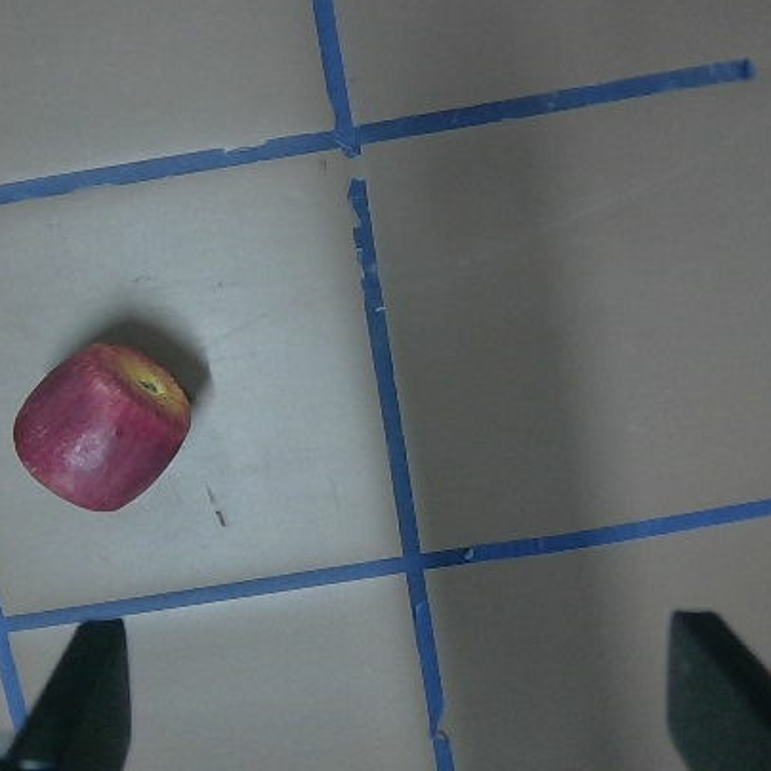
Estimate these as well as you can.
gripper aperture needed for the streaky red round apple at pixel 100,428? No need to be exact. Roughly 7 cm.
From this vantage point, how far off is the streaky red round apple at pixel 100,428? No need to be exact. Roughly 43 cm.
